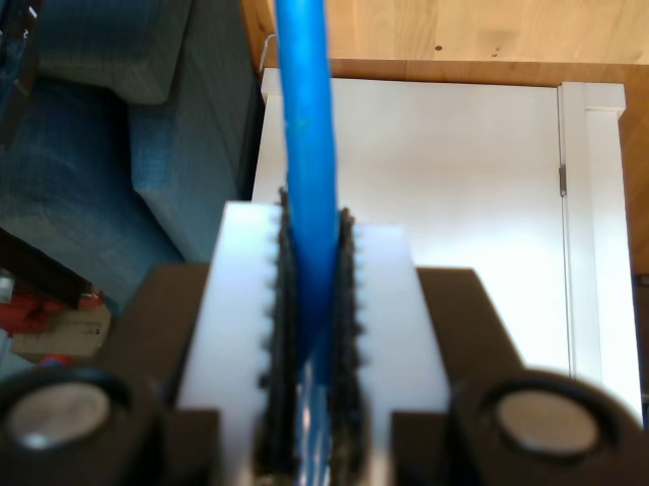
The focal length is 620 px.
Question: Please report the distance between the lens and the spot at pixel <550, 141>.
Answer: 179 cm

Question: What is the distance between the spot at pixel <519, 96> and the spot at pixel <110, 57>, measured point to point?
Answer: 127 cm

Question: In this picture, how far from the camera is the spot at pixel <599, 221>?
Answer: 170 cm

